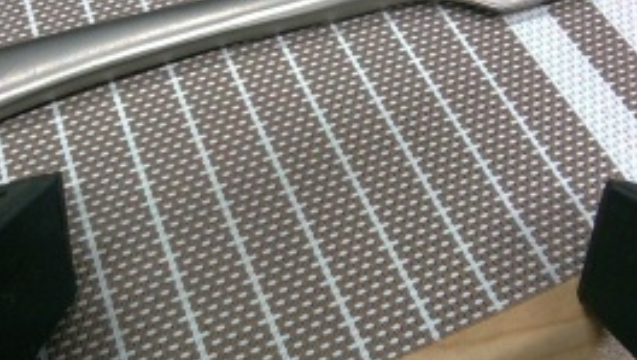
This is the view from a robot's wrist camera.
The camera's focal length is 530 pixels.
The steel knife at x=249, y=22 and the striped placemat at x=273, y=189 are 0.039 m apart.
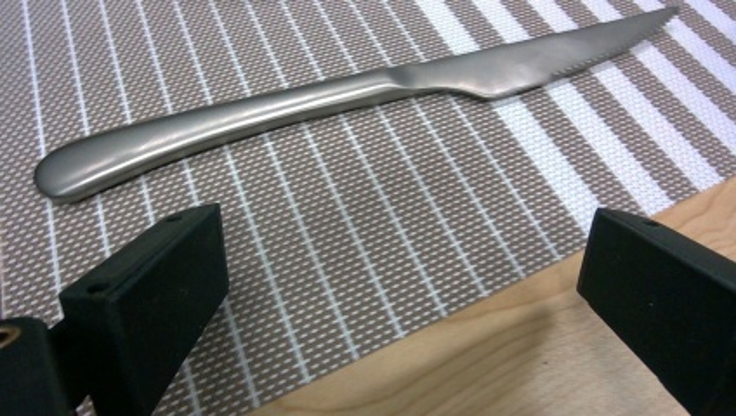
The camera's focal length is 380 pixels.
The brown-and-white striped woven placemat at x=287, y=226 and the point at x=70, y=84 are 0.092 m apart.
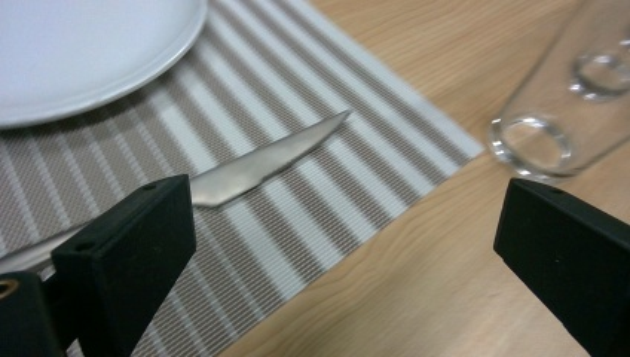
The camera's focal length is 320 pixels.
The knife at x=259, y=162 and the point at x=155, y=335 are 0.092 m apart.
